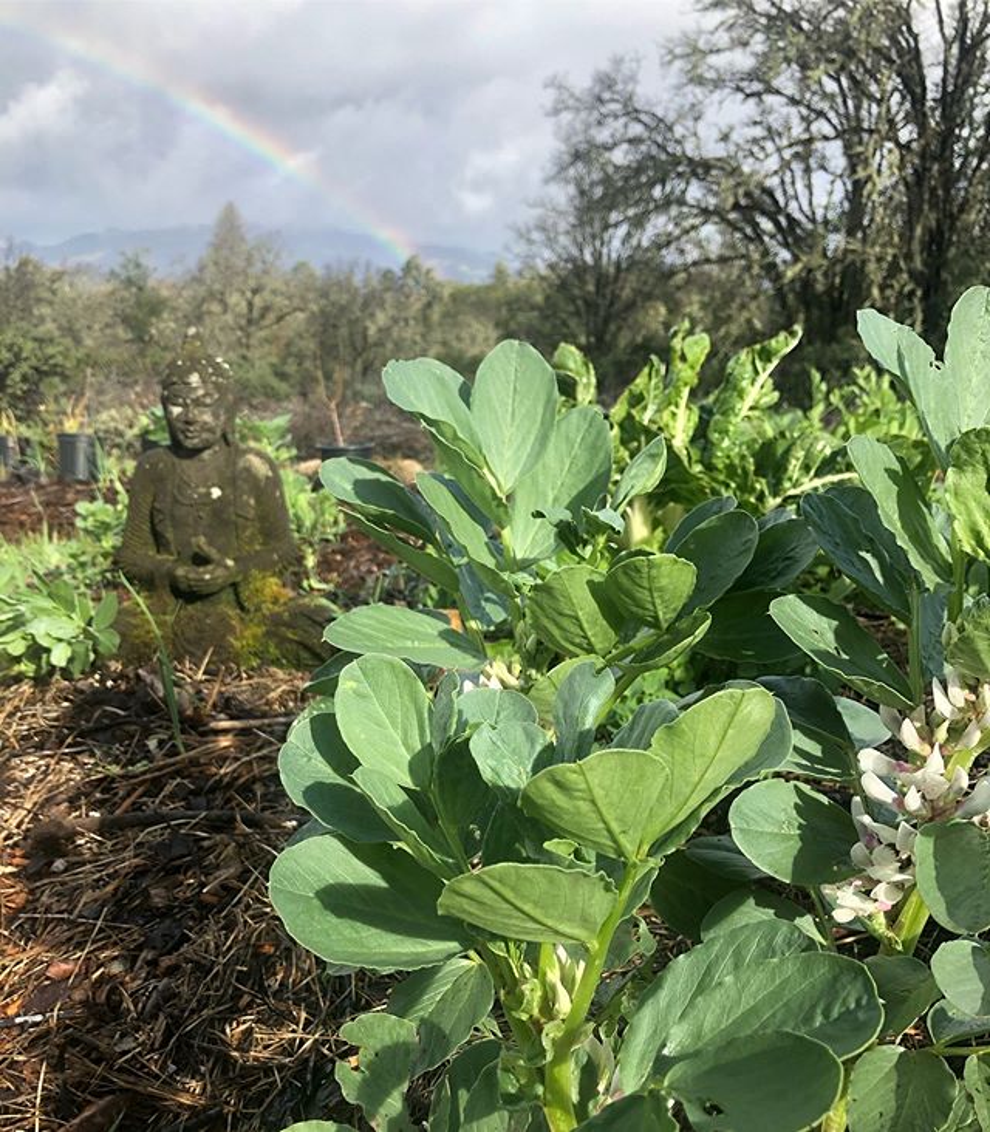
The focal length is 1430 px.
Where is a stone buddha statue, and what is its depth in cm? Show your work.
Location: (214, 529)
Edges: (186, 340), (251, 662)
Span in pixels = √((251 − 186)² + (662 − 340)²) = 328 px
Actual span ≈ 49.0 cm
Depth = focal length × actual span / span in pixels = 1430 × 49.0 / 328 = 213.6 cm
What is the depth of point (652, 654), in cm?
94.5
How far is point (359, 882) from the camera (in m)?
0.910
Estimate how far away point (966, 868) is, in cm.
90.3
